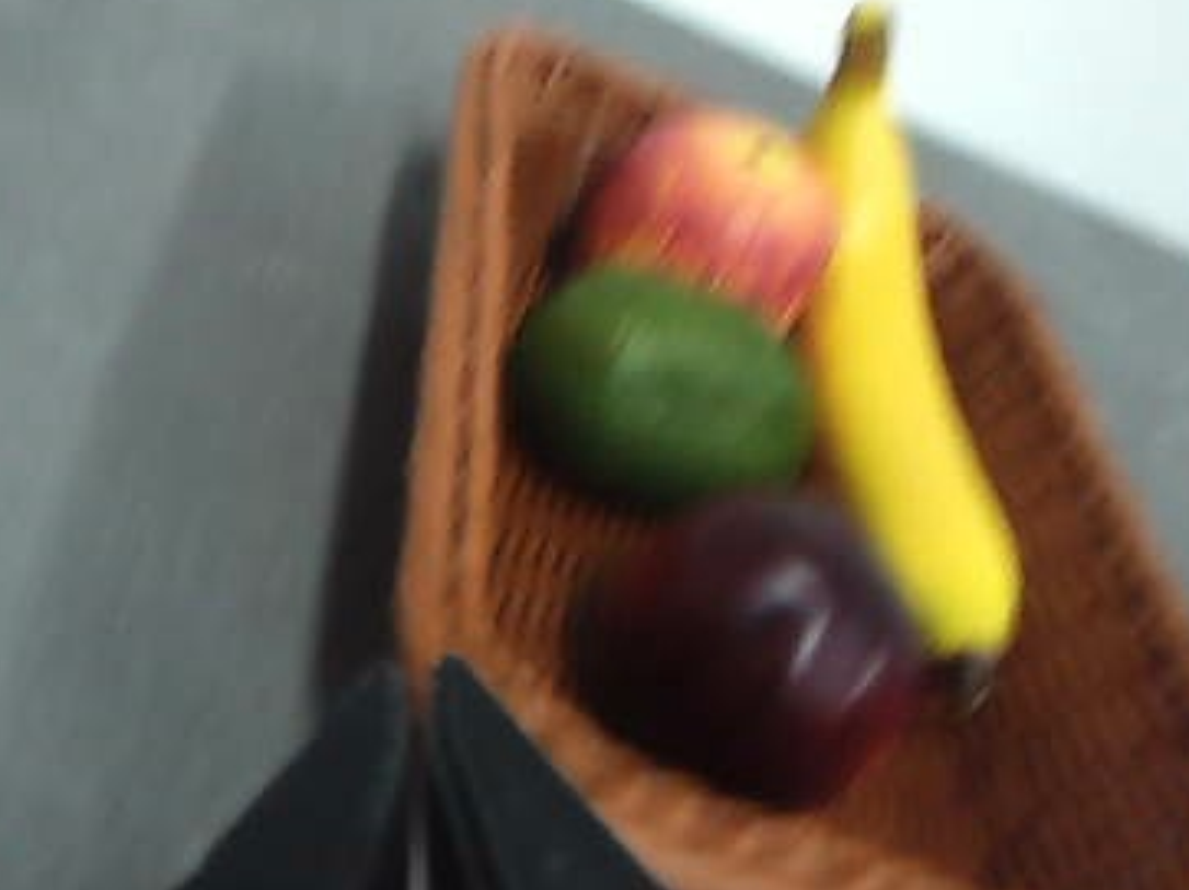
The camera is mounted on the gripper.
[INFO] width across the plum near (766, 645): 58 mm
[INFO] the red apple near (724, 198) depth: 395 mm
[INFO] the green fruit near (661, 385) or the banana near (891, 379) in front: The green fruit
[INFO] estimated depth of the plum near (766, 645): 279 mm
